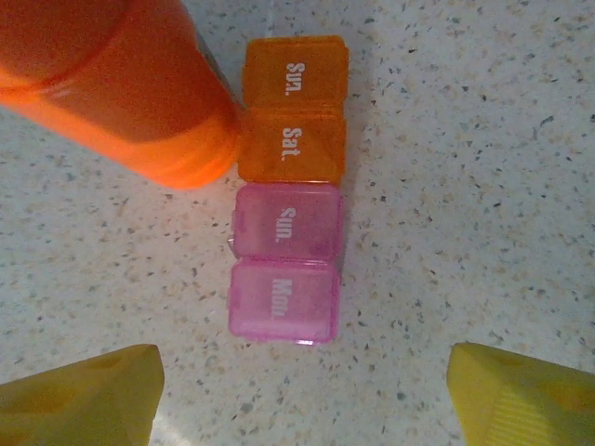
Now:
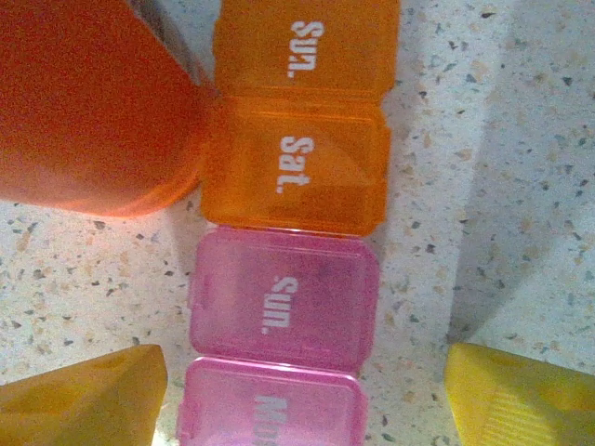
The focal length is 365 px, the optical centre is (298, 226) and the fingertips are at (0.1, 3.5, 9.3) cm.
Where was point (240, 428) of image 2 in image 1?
[264, 300]
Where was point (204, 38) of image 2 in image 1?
[234, 76]
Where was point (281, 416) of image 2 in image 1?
[288, 290]
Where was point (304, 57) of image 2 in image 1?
[294, 83]
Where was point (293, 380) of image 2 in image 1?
[294, 269]
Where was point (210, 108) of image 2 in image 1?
[241, 115]
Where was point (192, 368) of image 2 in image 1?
[235, 266]
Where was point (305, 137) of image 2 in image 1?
[296, 128]
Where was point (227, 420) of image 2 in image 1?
[257, 296]
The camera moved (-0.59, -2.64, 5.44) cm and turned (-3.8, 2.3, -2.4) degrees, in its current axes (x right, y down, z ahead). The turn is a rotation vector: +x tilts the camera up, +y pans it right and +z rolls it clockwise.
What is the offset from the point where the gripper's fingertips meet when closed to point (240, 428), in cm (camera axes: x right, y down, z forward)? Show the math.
In image 1: (264, 300)
Lens distortion: small
Corrected for the turn = (264, 300) rotated by (3.8, -2.3, 2.4) degrees = (247, 274)
Parallax in y = 274 − 428 = -154 px
Pixels from centre = 274 − 226 = 48 px
Depth = (focal length × move down − pixels from centre × move ahead) / parallax = (365 × (-2.64) − 48 × 5.44) / (-154) = (-963.6 − 261.12) / (-154) = -1224.72 / (-154) = 8.0 cm
Right of the camera = (x − centre x) × depth / focal length = (240 − 298) × 8.0 / 365 = -1.3 cm
Down from the camera = (y − centre y) × depth / focal length = (428 − 226) × 8.0 / 365 = 4.4 cm
Offset = (right, down, depth) − fingertips = (-1.3, 4.4, 8.0) − (0.1, 3.5, 9.3) = (-1.4, 0.9, -1.3) cm
Between the fingers? yes
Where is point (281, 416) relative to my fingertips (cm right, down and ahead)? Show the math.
In image 1: (288, 290)
Lens distortion: small
Corrected for the turn = (288, 290) rotated by (3.8, -2.3, 2.4) degrees = (271, 265)
Parallax in y = 265 − 416 = -151 px
Pixels from centre = 265 − 226 = 39 px
Depth = (focal length × move down − pixels from centre × move ahead) / parallax = (365 × (-2.64) − 39 × 5.44) / (-151) = (-963.6 − 212.16) / (-151) = -1175.76 / (-151) = 7.8 cm
Right of the camera = (x − centre x) × depth / focal length = (281 − 298) × 7.8 / 365 = -0.4 cm
Down from the camera = (y − centre y) × depth / focal length = (416 − 226) × 7.8 / 365 = 4.1 cm
Offset = (right, down, depth) − fingertips = (-0.4, 4.1, 7.8) − (0.1, 3.5, 9.3) = (-0.5, 0.6, -1.5) cm
Between the fingers? yes
